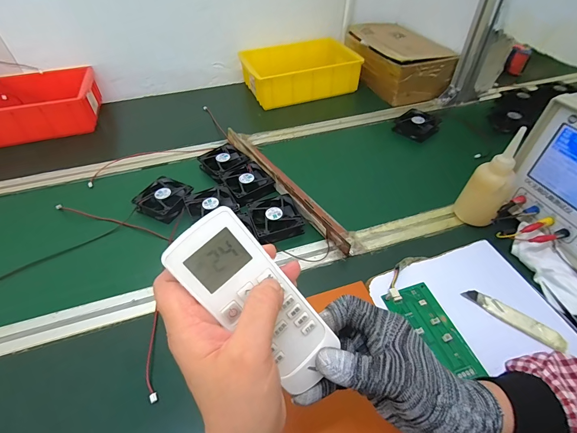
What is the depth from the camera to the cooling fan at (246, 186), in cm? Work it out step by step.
Opposite edges: (231, 193), (268, 174)
Real size across the view ≈ 7.9 cm
Size in the image = sqrt((268 - 231)^2 + (193 - 174)^2) = 42 px
Focal length ≈ 310 px
Distance = focal length * real size / size in the image = 310 * 7.9 / 42 = 58.3 cm
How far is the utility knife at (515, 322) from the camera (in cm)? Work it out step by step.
Opposite edges: (466, 291), (568, 348)
Real size across the view ≈ 14.6 cm
Size in the image = sqrt((568 - 466)^2 + (348 - 291)^2) = 117 px
Distance = focal length * real size / size in the image = 310 * 14.6 / 117 = 38.7 cm
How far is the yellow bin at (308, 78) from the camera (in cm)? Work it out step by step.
Opposite edges: (243, 79), (363, 60)
Real size across the view ≈ 33.5 cm
Size in the image = sqrt((363 - 243)^2 + (79 - 60)^2) = 121 px
Distance = focal length * real size / size in the image = 310 * 33.5 / 121 = 85.8 cm
